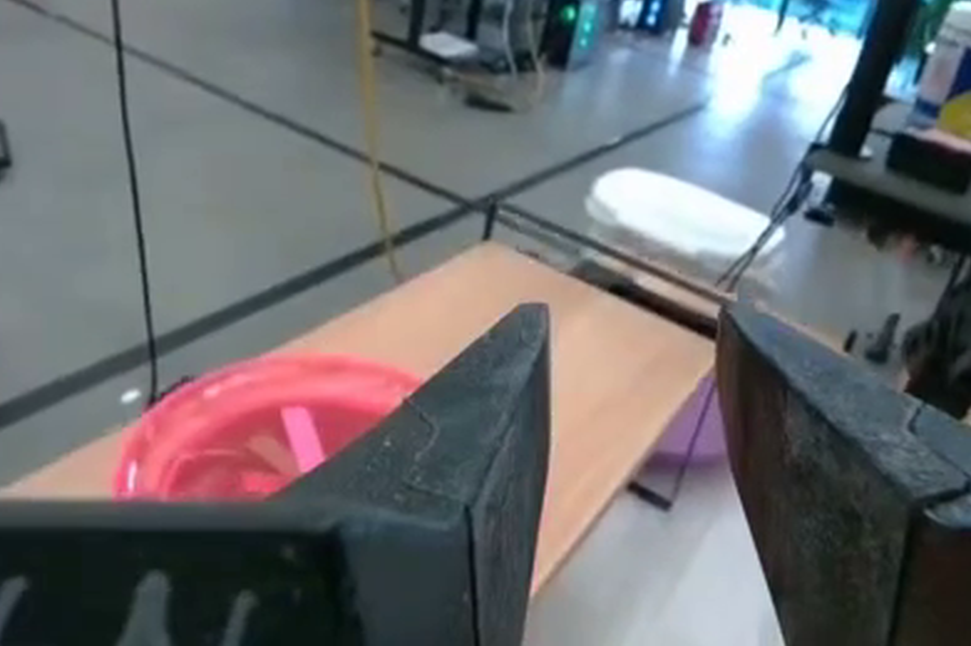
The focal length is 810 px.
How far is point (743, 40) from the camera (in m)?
5.58
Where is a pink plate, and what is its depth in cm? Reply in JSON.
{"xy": [249, 433], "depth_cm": 36.6}
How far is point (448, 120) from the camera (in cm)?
382.2
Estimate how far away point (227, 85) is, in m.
3.61
